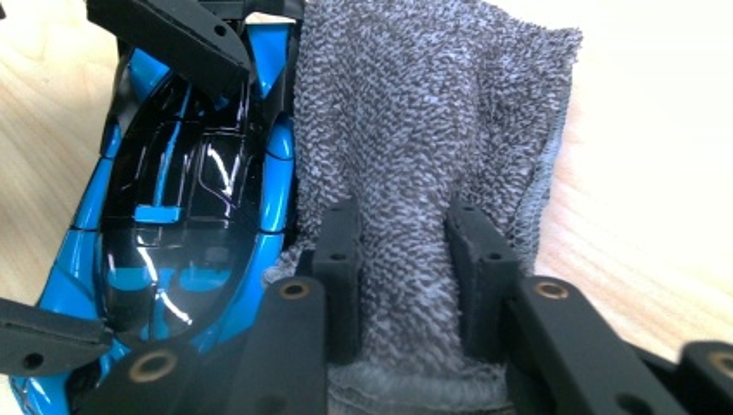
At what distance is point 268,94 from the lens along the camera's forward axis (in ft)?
0.391

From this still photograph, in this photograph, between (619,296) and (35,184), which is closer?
(619,296)

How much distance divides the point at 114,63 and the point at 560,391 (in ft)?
0.647

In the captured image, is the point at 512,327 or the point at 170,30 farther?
the point at 170,30

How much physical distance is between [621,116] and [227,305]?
0.518 feet

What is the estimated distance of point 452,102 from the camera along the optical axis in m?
0.085

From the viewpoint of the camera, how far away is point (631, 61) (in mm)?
159

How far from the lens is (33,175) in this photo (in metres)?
0.140

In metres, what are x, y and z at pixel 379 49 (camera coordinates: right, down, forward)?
(0.003, -0.039, 0.093)

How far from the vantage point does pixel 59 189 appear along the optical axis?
5.41 inches

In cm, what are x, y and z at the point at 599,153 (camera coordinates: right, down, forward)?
(8.8, -2.0, 14.0)

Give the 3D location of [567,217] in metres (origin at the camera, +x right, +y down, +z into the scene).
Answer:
(0.070, 0.003, 0.130)

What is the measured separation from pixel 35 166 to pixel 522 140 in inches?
6.78

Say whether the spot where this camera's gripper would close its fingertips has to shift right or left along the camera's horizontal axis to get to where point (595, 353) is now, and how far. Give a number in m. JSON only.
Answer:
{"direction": "right", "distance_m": 0.023}

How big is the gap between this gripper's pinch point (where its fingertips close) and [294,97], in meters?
0.052

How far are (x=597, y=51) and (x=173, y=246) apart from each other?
18.1 centimetres

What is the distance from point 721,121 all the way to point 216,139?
0.185 m

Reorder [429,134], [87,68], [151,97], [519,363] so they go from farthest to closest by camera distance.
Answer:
[87,68] > [151,97] > [429,134] > [519,363]

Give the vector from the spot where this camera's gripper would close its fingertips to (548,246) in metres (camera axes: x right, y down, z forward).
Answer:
(0.053, 0.007, 0.013)

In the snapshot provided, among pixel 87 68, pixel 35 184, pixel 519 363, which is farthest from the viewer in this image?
pixel 87 68

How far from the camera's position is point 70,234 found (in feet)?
0.345

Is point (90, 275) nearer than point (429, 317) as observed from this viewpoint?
No

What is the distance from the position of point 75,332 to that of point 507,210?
0.322 ft

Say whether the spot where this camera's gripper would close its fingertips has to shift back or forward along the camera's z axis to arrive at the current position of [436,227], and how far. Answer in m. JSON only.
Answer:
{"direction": "back", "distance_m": 0.035}

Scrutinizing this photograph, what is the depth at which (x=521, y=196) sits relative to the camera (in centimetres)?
9.3

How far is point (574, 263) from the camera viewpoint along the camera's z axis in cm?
12.3

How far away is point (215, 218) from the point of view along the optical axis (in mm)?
99
